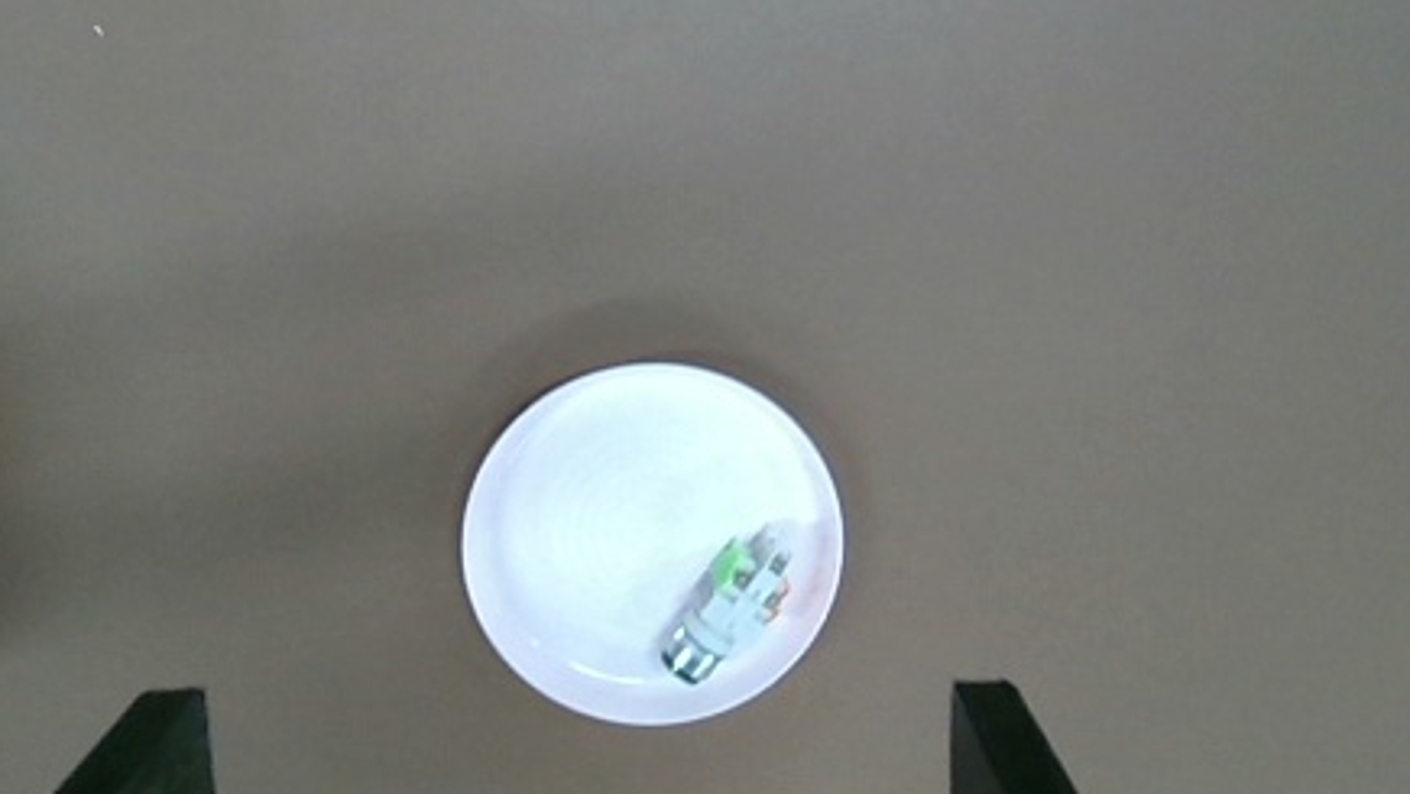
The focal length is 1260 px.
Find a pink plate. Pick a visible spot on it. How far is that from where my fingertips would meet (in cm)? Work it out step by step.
Where the fingertips would meet: pixel (582, 708), depth ≈ 16.4 cm
Pink plate: pixel (578, 542), depth ≈ 61.9 cm
Forward = object depth - fingertip depth = 61.9 - 16.4 = 45.5 cm
Right of the fingertips ≈ -3.2 cm
Down from the fingertips ≈ 8.4 cm
Straight-line distance = √(forward² + right² + down²) = √(45.5² + (-3.2)² + 8.4²) = 46.4 cm
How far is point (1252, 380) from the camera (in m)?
0.622
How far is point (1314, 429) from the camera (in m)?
0.626
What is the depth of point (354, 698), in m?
0.634
